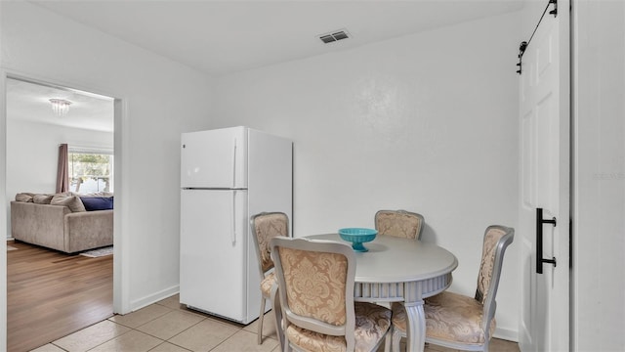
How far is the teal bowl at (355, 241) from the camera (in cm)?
190.0
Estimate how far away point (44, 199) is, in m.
5.414
